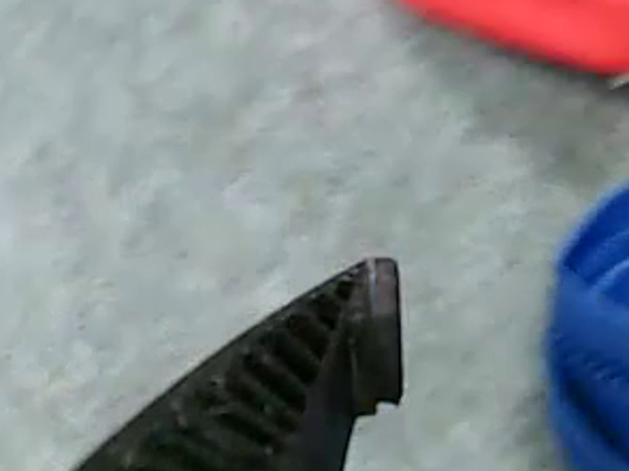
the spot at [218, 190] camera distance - 21.3 cm.
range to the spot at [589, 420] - 19.0 cm.
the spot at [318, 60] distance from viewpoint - 21.2 cm.
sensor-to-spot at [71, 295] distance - 21.7 cm.
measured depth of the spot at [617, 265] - 19.2 cm.
